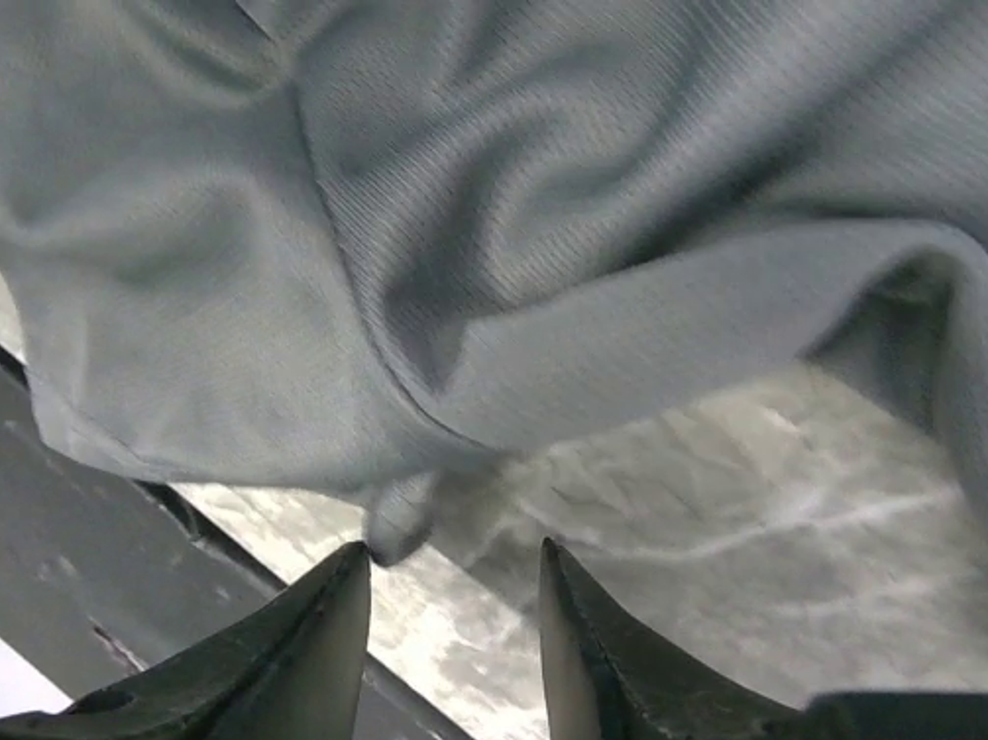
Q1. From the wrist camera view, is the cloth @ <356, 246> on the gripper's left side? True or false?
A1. true

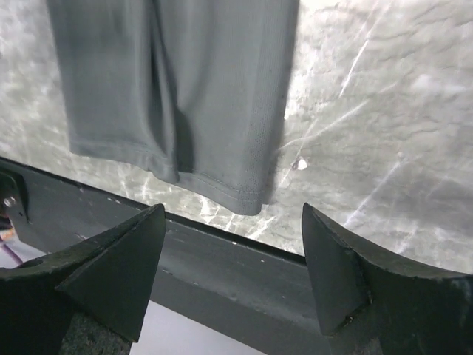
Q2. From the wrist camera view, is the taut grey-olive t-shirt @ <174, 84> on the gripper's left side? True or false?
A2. true

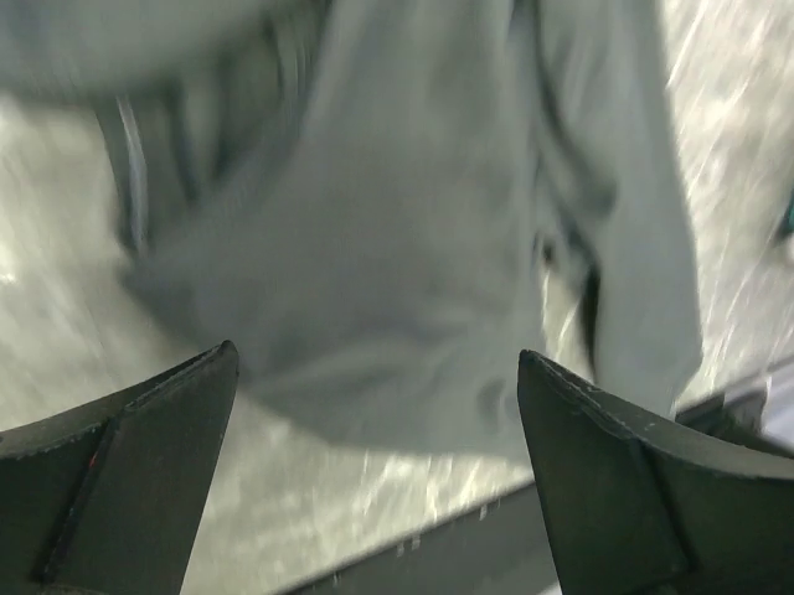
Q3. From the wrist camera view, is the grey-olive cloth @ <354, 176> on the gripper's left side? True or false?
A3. true

